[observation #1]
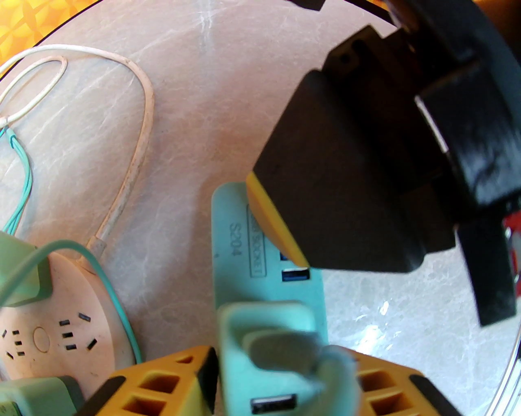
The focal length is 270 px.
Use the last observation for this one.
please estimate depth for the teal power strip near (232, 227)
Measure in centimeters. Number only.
12.1
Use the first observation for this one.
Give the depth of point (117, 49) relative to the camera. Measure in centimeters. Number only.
20.6
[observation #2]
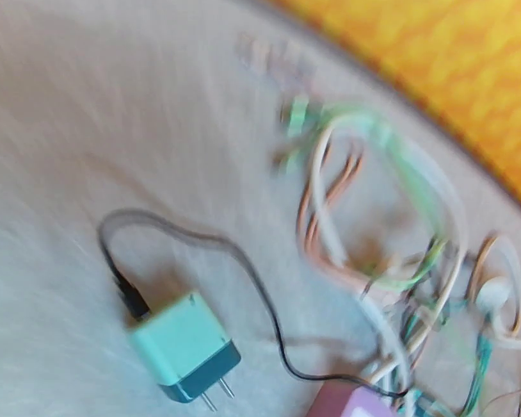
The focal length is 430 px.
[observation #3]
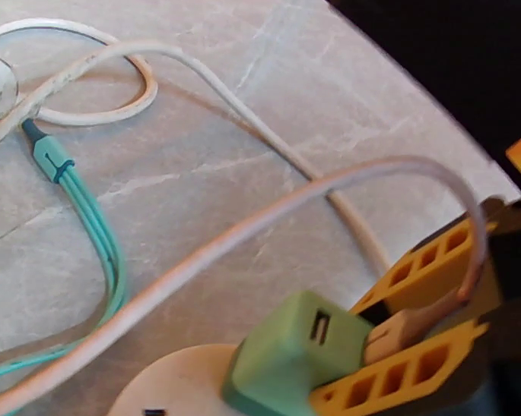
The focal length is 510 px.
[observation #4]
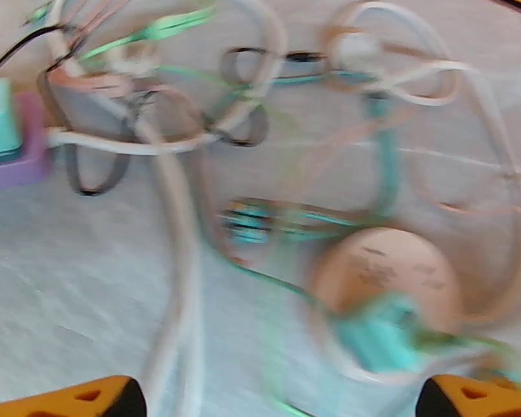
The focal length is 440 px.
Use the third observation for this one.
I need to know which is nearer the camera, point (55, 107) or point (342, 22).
point (55, 107)
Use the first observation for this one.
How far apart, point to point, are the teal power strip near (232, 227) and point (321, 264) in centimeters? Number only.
5.2
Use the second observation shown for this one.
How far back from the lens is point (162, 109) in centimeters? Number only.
25.2
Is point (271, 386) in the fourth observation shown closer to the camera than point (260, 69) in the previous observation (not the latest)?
Yes.
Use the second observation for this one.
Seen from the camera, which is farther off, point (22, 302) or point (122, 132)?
point (122, 132)
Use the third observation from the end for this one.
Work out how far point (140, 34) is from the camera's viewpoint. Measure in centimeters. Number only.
25.7
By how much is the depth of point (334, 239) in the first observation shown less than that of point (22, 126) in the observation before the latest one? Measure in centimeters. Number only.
16.2
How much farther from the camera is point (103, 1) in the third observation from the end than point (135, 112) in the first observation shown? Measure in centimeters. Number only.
7.2
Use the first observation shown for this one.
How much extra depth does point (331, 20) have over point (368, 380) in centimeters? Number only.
18.6
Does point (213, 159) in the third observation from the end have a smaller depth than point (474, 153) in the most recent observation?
Yes.
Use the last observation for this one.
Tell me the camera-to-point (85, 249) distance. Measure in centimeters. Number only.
24.8
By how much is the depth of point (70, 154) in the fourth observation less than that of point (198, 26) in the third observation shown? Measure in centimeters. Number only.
13.5
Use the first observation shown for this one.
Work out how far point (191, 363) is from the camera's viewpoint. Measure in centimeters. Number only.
7.3
